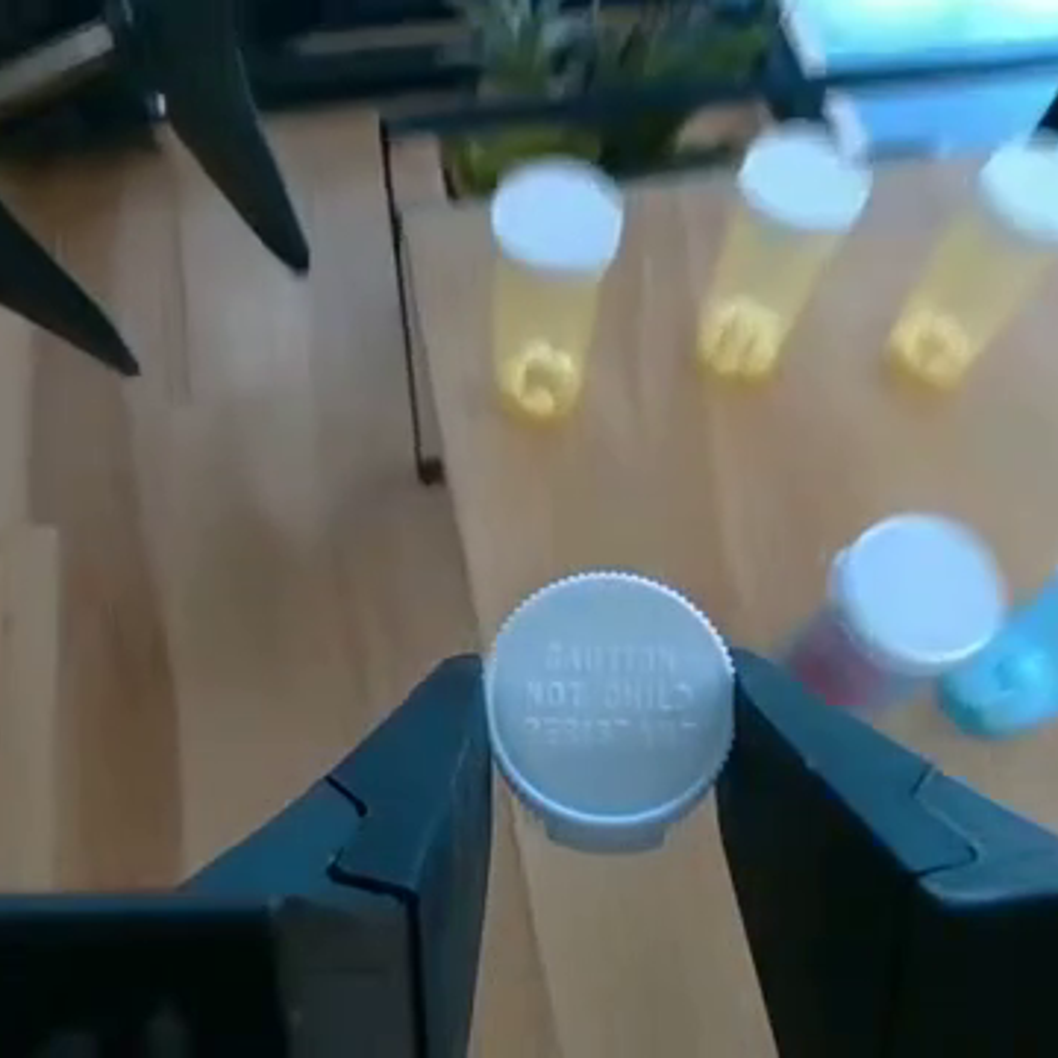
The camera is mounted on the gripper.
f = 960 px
Which way, right or left, should the view swing so the shot moves off the yellow bottle located at (800, 180) and onto the white cap located at (609, 662)?
a) left
b) right
-> a
Tearing strips off a print of this image starting at its top, which of the white cap located at (609, 662) or the yellow bottle located at (800, 180) is torn away first?
a) the white cap
b) the yellow bottle
-> b
Which way should I push the yellow bottle located at (800, 180) to get it farther from the white cap located at (609, 662): right or left, from the camera's view?
a) left
b) right
-> b
Consider two claims. First: the yellow bottle located at (800, 180) is farther from the lens than the white cap located at (609, 662). Second: the white cap located at (609, 662) is farther from the lens than the yellow bottle located at (800, 180). Which one is wrong, the second claim or the first claim?
a) the second claim
b) the first claim
-> a
